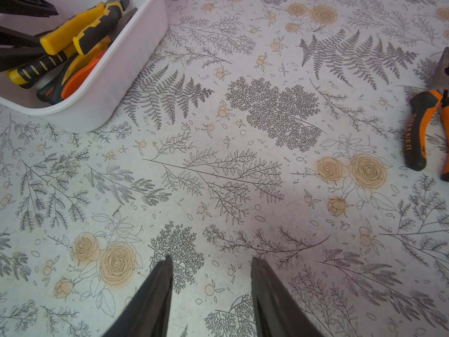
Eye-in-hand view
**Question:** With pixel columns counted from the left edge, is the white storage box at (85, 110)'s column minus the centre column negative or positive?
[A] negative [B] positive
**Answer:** [A]

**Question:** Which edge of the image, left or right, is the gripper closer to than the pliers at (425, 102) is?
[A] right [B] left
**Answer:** [B]

